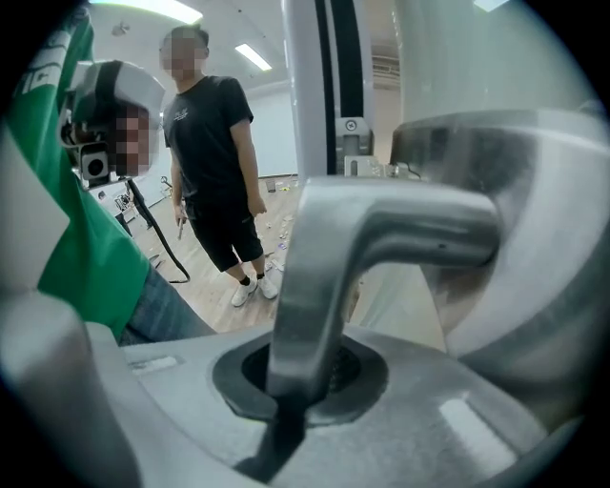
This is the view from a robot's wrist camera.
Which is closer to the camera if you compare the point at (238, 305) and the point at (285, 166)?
point at (238, 305)
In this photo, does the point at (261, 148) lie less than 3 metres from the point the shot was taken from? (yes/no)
no
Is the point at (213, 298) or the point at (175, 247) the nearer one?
point at (213, 298)
